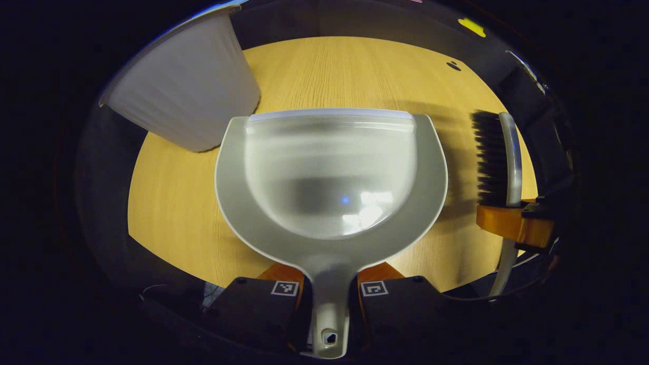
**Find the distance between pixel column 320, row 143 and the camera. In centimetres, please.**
12.8 centimetres

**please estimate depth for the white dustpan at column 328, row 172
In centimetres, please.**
12.9 centimetres

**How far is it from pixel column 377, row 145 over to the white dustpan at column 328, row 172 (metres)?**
0.046 metres

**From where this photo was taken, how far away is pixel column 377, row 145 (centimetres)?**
12.6 centimetres

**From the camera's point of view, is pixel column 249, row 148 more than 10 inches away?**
nope

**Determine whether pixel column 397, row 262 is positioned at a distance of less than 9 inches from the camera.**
yep

